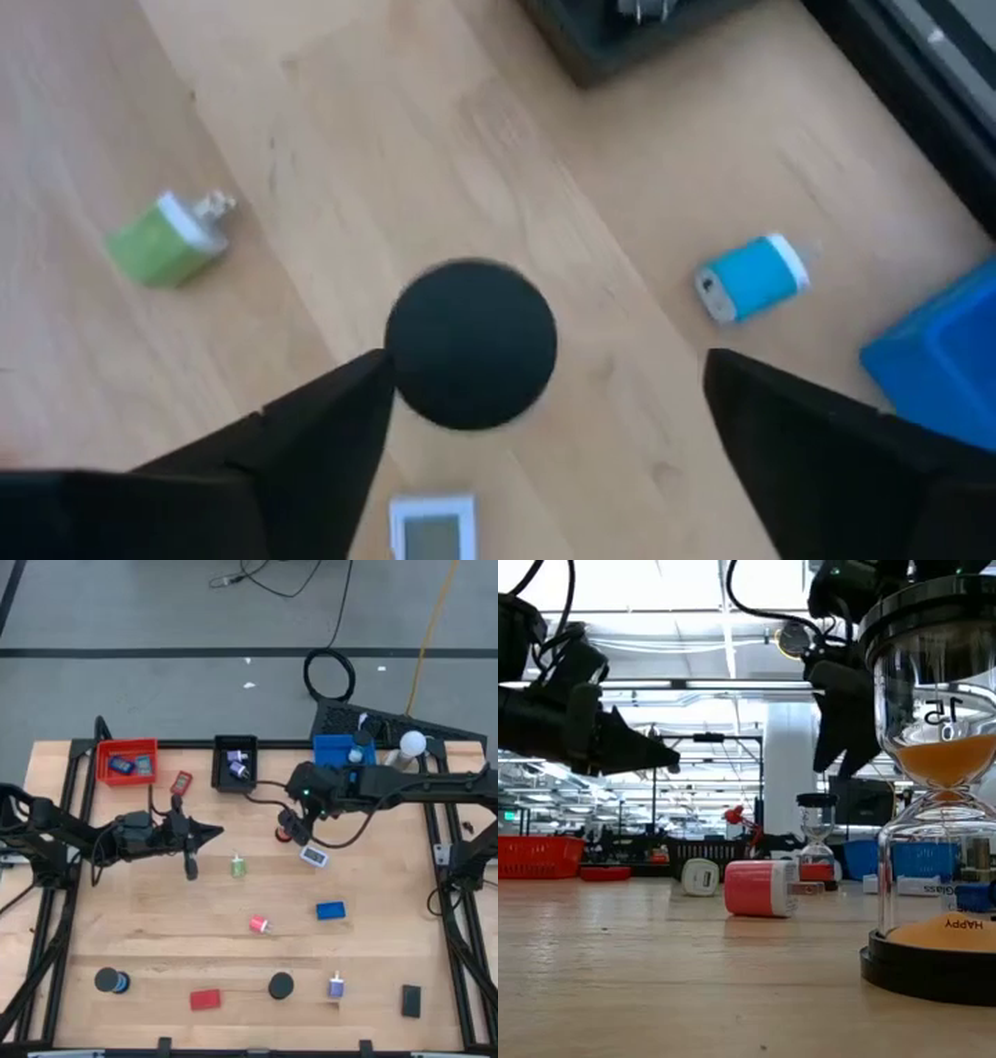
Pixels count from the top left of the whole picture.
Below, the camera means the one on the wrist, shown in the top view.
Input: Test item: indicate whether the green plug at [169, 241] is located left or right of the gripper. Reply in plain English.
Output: Relative to my fingers, the green plug at [169, 241] is on my left.
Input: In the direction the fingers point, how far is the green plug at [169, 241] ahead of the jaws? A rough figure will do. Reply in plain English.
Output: Counting only the direction the gripper points, the green plug at [169, 241] is ahead of the jaw tips by 10 centimetres.
